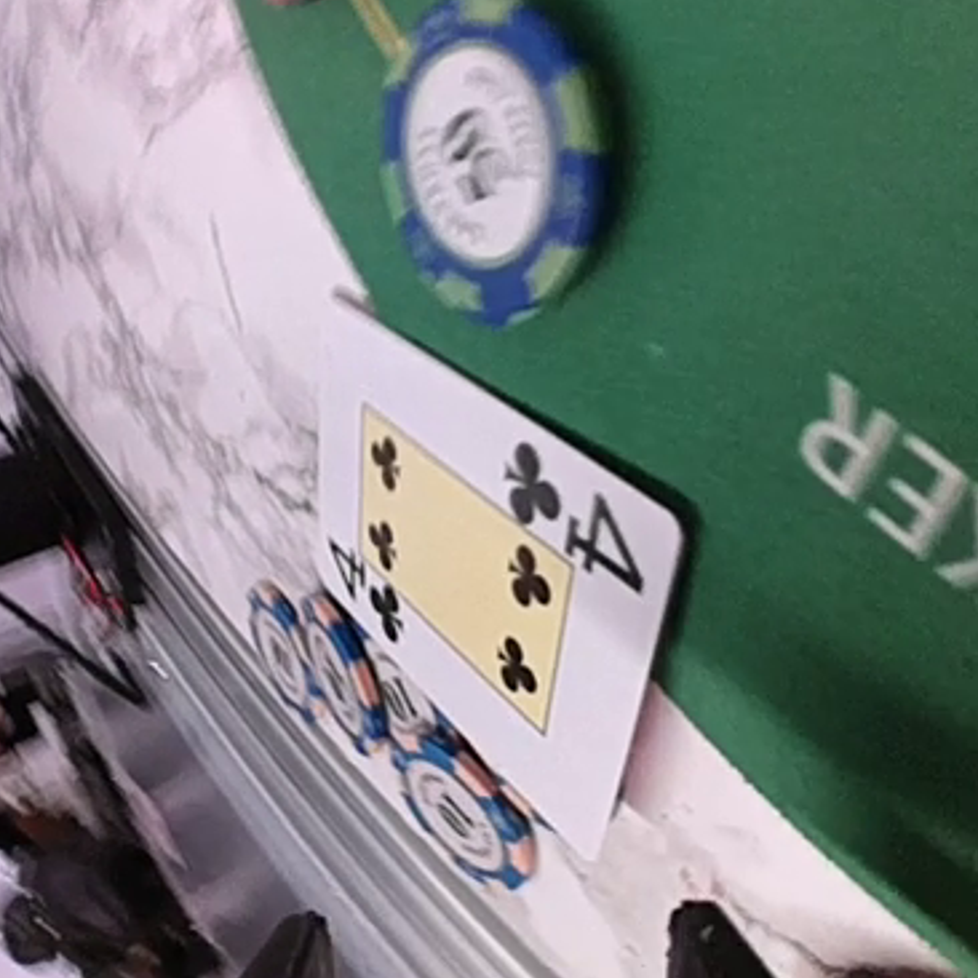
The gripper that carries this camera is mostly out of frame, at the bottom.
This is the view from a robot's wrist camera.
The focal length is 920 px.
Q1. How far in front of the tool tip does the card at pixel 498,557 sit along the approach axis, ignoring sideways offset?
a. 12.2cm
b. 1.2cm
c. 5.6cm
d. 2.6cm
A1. c. 5.6cm

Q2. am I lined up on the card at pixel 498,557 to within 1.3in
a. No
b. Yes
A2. b. Yes

